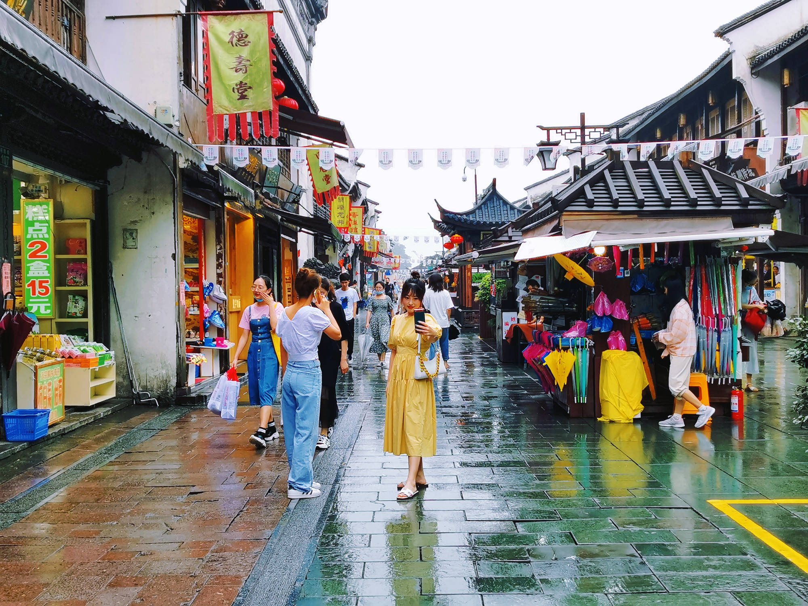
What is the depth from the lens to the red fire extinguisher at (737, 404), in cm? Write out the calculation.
Edge pixels: (736, 388), (737, 420)
Real span across the line of sight ≈ 38.8 cm
Apparent span = sqrt((737 - 736)^2 + (420 - 388)^2) = 32 px
Focal length ≈ 680 px
Depth = focal length * real span / apparent span = 680 * 38.8 / 32 = 824.5 cm
